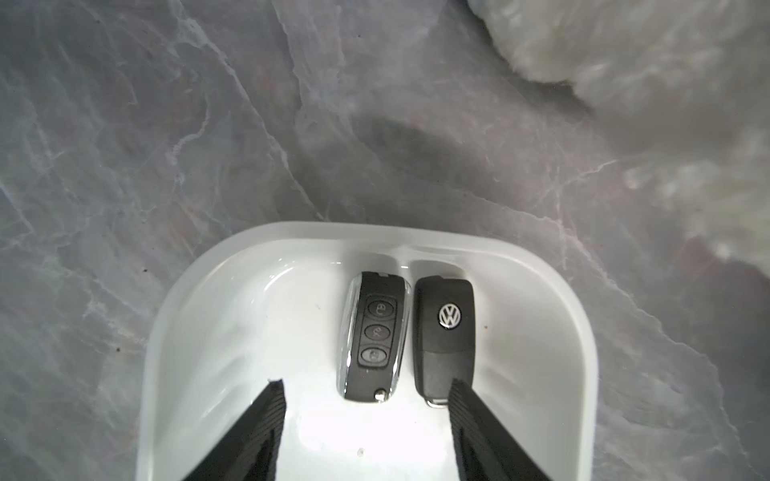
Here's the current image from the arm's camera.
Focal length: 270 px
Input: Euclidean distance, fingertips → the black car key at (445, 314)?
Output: Approximately 0.065 m.
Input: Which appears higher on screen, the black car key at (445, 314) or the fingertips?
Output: The black car key at (445, 314).
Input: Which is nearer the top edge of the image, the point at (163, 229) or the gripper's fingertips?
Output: The point at (163, 229).
